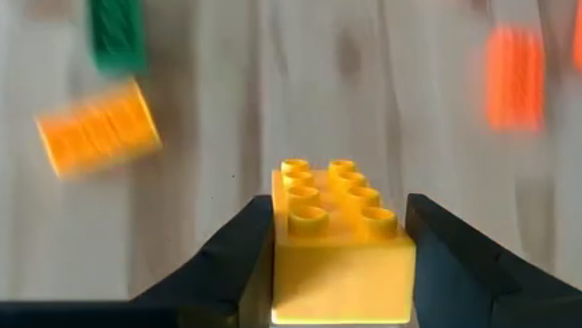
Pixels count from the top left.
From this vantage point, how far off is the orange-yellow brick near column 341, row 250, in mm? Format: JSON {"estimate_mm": 90}
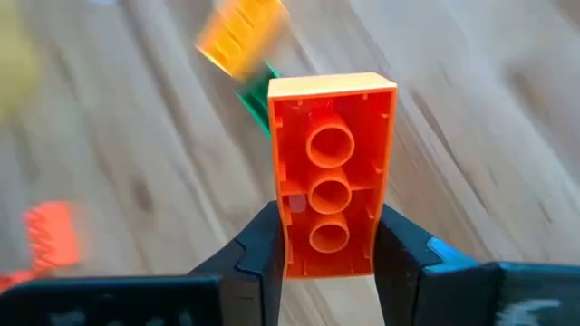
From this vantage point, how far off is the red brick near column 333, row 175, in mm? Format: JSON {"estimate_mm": 84}
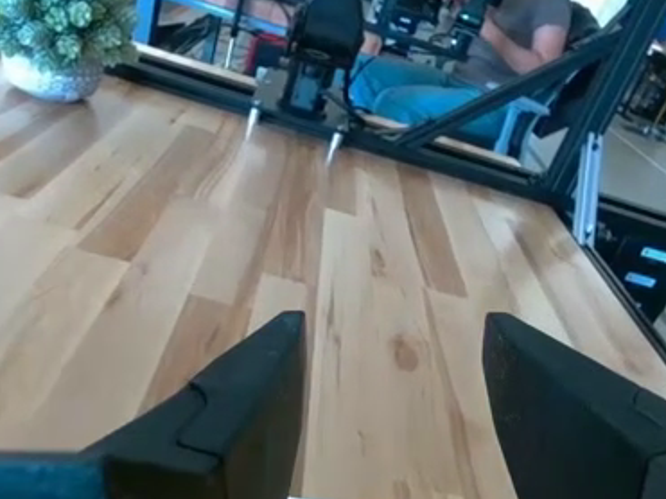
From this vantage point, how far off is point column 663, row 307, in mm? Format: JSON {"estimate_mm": 865}
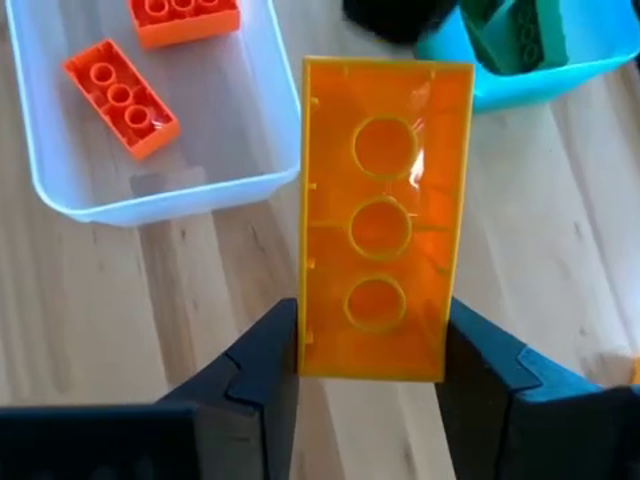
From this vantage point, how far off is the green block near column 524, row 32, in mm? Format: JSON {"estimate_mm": 317}
